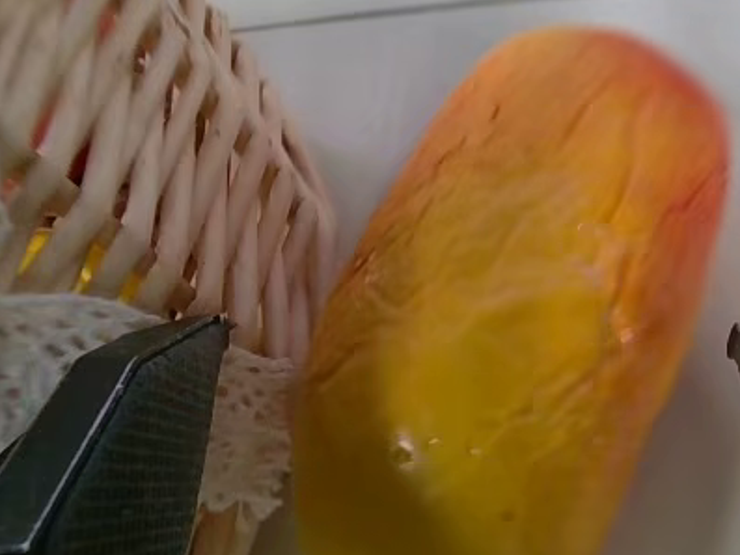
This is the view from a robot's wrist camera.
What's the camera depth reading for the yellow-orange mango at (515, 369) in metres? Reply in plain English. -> Close to 0.089 m.
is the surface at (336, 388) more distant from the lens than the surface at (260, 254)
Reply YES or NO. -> NO
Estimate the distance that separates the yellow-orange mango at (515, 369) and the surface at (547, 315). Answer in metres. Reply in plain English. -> About 0.008 m, straight-line.
